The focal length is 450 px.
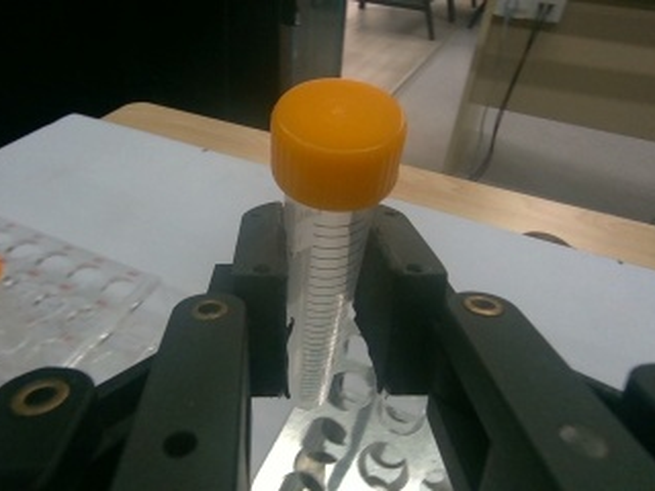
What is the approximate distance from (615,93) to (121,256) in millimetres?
1429

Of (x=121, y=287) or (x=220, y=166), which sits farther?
(x=220, y=166)

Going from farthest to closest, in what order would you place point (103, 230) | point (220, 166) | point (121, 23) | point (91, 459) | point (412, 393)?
point (121, 23)
point (220, 166)
point (103, 230)
point (412, 393)
point (91, 459)

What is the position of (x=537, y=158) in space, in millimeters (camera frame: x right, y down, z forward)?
(859, -359, 1912)

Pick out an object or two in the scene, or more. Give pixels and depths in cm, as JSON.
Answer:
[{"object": "metal rack", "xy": [346, 451], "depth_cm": 16.8}]

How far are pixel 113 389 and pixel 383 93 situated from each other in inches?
2.32

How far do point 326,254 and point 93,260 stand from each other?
21.3 cm

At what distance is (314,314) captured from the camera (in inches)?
3.50

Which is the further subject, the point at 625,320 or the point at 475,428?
the point at 625,320

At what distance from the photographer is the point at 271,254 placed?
0.079 meters

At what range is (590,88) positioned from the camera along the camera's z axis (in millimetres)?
1325

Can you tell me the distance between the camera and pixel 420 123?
7.094ft

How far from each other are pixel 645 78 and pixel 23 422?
5.146ft

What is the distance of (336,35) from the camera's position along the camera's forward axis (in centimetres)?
186.2

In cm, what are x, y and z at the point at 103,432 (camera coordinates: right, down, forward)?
(-3.2, 2.7, 6.0)

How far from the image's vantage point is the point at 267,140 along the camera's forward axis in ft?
1.785

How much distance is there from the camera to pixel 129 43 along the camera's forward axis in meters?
1.029

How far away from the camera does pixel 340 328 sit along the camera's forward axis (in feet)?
0.319
